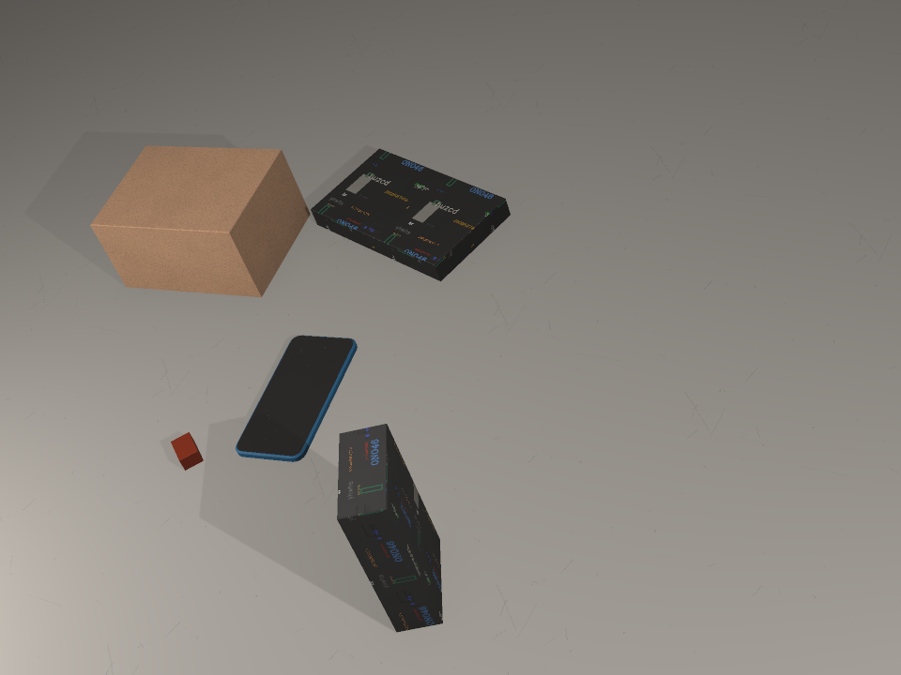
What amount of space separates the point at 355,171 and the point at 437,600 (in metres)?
0.59

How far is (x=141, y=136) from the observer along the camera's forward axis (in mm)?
1927

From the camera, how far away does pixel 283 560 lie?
1.39 meters

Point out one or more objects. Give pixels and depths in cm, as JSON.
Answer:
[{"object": "box", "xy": [411, 213], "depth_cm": 163.8}]

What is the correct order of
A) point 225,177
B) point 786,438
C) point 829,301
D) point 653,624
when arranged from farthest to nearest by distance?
1. point 225,177
2. point 829,301
3. point 786,438
4. point 653,624

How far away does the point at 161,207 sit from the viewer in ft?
5.40

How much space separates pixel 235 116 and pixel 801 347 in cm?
81.6

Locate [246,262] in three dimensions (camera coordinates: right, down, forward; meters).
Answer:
(-0.212, -0.078, 1.616)

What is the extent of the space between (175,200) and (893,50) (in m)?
0.77

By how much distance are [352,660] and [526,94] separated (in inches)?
29.30

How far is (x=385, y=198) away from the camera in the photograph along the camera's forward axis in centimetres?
166.8

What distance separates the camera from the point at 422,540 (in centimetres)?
128.5

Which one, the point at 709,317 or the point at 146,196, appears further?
the point at 146,196

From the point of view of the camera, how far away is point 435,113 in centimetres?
179.2

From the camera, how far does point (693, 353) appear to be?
1.43 m

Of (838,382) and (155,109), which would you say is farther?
(155,109)

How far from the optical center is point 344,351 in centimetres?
154.3

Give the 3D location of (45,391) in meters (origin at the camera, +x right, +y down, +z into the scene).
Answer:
(-0.425, 0.057, 1.638)
